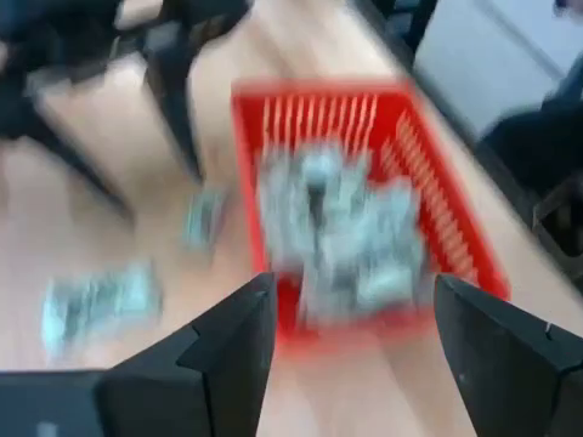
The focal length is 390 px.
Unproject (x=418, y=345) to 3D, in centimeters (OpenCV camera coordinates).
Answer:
(7.1, 7.1, 21.4)

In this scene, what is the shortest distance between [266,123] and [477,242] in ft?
0.458

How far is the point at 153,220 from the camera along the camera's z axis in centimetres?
24.3

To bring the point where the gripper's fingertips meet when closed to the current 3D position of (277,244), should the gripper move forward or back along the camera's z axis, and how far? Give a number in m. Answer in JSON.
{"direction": "forward", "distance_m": 0.094}

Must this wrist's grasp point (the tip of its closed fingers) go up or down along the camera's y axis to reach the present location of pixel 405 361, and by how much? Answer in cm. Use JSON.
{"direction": "down", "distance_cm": 5.8}

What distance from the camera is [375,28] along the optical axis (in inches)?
15.08

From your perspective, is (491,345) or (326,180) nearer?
(491,345)

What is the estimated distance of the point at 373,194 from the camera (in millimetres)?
227

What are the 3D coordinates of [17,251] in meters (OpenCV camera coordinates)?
(-0.149, 0.018, 0.224)

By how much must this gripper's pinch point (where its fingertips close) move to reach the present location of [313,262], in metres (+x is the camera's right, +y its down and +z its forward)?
(-0.007, 0.003, 0.092)

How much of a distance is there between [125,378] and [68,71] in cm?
20.6

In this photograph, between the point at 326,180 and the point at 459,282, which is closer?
the point at 459,282

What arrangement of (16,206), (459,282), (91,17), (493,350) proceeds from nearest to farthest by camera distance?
(493,350)
(459,282)
(91,17)
(16,206)

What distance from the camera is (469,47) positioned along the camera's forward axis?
182.6cm

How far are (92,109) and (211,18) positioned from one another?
12.6cm

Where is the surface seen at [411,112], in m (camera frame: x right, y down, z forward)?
(0.073, -0.065, 0.235)

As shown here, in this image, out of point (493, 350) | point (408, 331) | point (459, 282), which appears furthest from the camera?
point (408, 331)

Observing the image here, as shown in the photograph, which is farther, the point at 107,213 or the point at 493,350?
the point at 107,213

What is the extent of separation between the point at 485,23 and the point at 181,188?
2.244 meters

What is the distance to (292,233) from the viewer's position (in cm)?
20.5

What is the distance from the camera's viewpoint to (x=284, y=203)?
0.215 m

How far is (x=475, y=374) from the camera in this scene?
8.0 cm

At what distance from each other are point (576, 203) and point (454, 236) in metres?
0.090

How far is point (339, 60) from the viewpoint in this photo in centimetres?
34.8

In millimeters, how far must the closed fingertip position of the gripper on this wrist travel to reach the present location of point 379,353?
119

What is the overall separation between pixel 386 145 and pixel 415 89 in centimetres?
10.6

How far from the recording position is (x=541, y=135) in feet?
1.919
